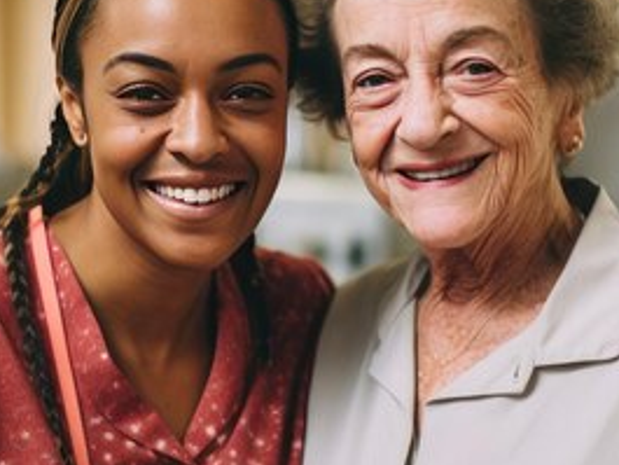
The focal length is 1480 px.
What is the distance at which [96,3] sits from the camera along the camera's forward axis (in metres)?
1.61

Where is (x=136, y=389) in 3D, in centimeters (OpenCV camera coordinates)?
(-20, 18, 168)

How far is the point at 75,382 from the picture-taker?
162cm

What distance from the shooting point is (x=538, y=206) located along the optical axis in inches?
66.2

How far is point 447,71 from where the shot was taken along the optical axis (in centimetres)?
161

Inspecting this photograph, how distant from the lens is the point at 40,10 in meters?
8.55

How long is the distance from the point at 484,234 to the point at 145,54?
0.43m

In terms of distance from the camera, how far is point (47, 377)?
5.24 feet

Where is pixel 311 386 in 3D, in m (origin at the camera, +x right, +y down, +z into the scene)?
(0.00, 0.19, 1.83)

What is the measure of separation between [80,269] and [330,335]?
0.34 m

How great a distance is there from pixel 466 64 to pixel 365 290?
40cm

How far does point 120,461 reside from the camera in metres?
1.61

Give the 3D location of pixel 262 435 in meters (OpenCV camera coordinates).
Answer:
(-0.06, 0.24, 1.74)

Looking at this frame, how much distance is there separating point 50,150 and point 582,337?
2.28 feet

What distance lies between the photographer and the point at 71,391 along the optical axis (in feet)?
5.29

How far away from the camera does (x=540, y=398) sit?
5.08ft

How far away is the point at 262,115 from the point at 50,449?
0.43 meters

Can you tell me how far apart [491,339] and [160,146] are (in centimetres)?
44
